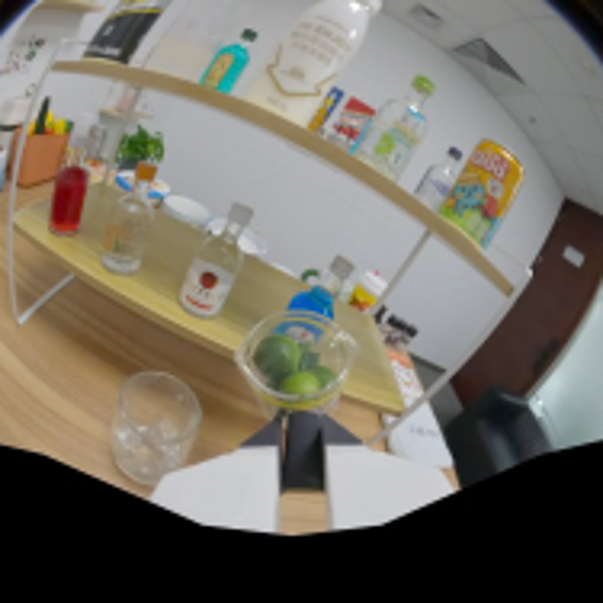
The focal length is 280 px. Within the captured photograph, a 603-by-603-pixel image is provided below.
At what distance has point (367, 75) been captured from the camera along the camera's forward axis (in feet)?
4.675

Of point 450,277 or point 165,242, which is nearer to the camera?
point 165,242

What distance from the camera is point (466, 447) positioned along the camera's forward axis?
4.488 ft

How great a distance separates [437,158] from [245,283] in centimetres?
206.4

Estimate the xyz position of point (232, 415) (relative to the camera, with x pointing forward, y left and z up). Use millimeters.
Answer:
(348, 91, -155)

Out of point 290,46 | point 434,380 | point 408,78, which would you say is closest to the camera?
point 290,46

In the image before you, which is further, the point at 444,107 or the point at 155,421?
the point at 444,107

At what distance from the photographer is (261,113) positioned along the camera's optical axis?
0.136 metres

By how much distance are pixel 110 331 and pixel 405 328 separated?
0.712 meters

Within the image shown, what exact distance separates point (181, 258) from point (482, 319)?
117.22 inches

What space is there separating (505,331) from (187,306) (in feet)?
10.030

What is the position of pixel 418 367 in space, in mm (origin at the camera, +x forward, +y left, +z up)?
(2555, -1156, -662)

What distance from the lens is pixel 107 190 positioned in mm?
315

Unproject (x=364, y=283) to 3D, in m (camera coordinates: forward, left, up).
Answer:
(0.697, -0.158, 0.043)

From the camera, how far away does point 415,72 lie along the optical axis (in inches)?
54.29

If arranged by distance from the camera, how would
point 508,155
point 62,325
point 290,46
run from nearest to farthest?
point 290,46 < point 508,155 < point 62,325

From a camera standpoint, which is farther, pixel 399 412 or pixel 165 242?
pixel 165 242

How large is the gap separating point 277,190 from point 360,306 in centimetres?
143.3

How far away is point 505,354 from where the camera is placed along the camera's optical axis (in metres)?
2.210

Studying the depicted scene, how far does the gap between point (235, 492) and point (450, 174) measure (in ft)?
1.108

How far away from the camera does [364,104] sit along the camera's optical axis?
1529 millimetres

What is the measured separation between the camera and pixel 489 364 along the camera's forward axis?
2358 millimetres

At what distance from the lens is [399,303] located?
233.6cm
